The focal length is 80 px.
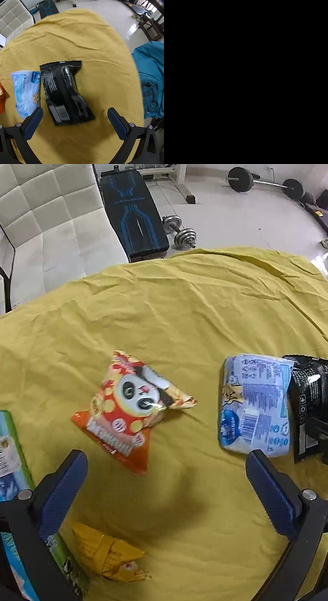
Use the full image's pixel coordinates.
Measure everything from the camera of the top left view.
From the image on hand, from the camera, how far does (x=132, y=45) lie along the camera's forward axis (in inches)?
37.39

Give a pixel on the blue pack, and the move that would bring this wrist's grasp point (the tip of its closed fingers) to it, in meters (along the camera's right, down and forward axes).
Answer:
(26, 90), offset (-0.085, -0.028, -0.018)

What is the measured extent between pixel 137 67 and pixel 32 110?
22.42 inches

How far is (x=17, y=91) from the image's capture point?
0.099m

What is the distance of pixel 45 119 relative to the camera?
13.5 centimetres

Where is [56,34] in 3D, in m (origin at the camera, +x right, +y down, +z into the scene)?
(-0.051, -0.104, 0.138)

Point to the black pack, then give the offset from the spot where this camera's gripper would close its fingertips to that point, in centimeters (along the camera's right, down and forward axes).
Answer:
(64,93), offset (-1.7, -2.5, -0.8)

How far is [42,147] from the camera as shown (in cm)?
13.2

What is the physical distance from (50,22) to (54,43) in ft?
0.269

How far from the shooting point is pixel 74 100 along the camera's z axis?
121mm

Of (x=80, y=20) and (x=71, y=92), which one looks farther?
(x=80, y=20)

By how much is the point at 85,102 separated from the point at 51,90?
5.9 centimetres

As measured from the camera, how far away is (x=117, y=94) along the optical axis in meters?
0.133

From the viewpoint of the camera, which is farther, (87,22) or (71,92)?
(87,22)

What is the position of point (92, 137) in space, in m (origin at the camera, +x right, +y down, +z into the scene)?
(0.026, 0.118, 0.133)

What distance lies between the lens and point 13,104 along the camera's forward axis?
137 millimetres

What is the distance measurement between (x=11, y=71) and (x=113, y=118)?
9.47 inches

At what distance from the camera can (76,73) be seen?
13.1 centimetres
